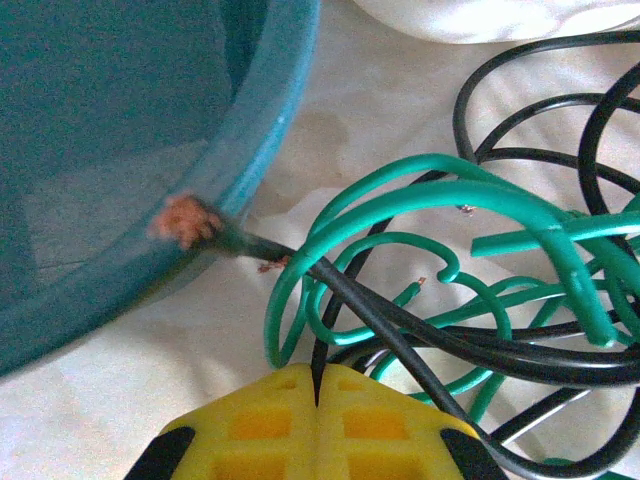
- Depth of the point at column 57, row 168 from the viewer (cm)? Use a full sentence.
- The distance between the lens and the point at column 57, row 168 is 10.3 cm.
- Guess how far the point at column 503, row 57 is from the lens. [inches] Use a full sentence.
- Seen from the camera, the point at column 503, row 57 lies at a depth of 4.6 in.
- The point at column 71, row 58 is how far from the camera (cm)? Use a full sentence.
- The camera is separated from the point at column 71, row 58 by 10.8 cm.
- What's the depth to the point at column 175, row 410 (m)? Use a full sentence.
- Measured from the camera, the point at column 175, row 410 is 0.096 m away.
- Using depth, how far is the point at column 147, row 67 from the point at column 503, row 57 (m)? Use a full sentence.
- Measured point to point, the point at column 147, row 67 and the point at column 503, row 57 are 0.105 m apart.
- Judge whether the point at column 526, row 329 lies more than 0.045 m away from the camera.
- Yes
